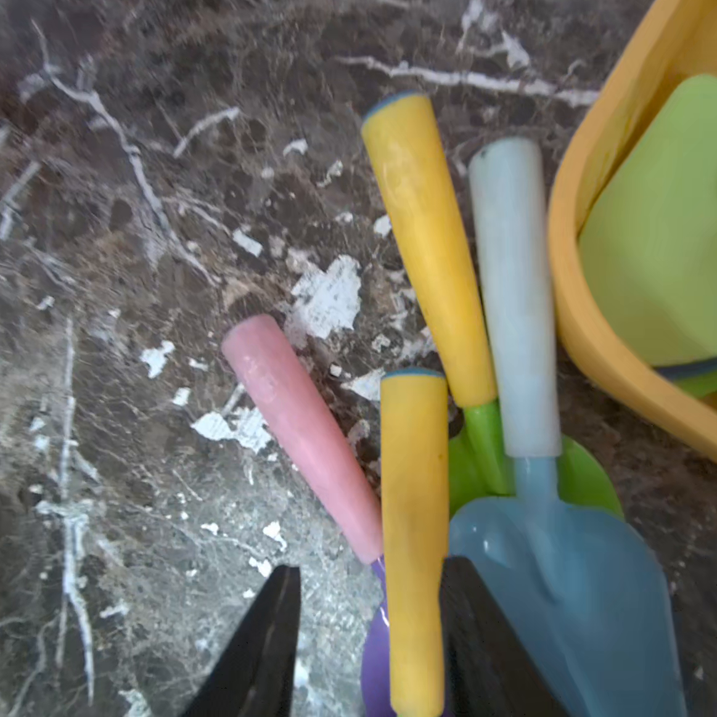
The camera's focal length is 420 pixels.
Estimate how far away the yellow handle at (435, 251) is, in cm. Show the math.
Actual size ≈ 2.2 cm
Edge pixels: (403, 260), (467, 243)
Size in pixels = √((467 - 403)² + (260 - 243)²) = 66 px
Distance from the camera = focal length × actual size / size in pixels = 420 × 2.2 / 66 = 14.0 cm
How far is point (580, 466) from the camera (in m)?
0.14
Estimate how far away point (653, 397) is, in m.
0.10
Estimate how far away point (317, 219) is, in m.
0.20
